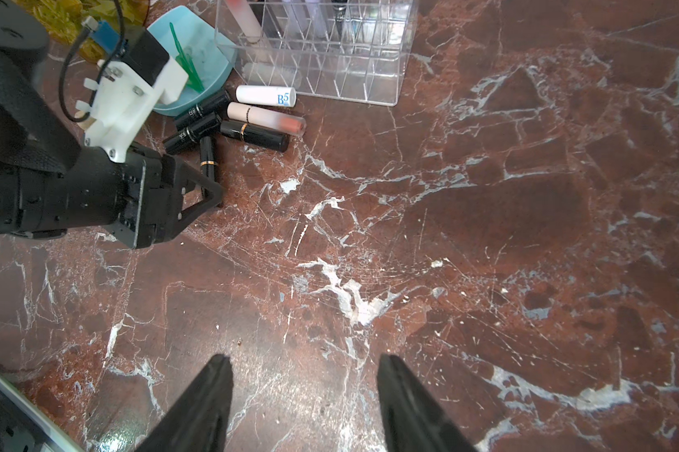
the pinkish-beige tube located at x=292, y=124 approach depth from the jaw tips: 23.5 cm
horizontal and vertical end effector correction for the pinkish-beige tube located at x=292, y=124: left 1.4 cm and up 3.0 cm
